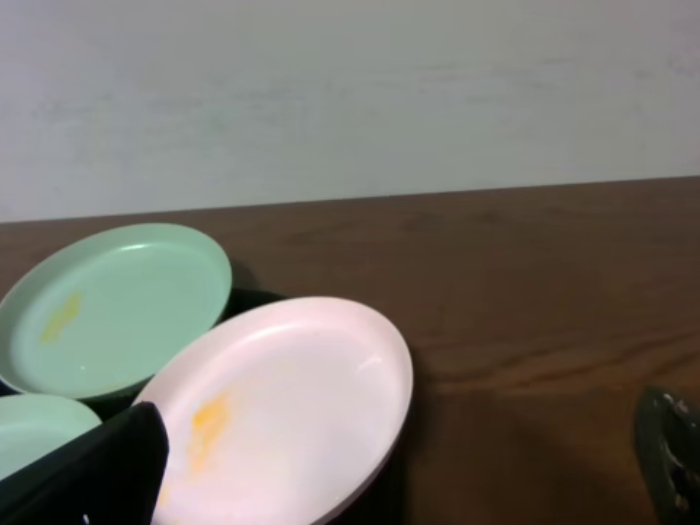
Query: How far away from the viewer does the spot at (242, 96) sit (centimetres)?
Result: approximately 55.4 cm
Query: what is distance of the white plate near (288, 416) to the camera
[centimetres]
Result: approximately 30.5 cm
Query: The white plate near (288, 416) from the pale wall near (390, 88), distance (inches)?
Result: approximately 15.2 in
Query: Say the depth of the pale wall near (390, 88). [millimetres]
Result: approximately 536 mm
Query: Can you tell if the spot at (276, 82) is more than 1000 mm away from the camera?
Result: no
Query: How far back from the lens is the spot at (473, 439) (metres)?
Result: approximately 0.285 m
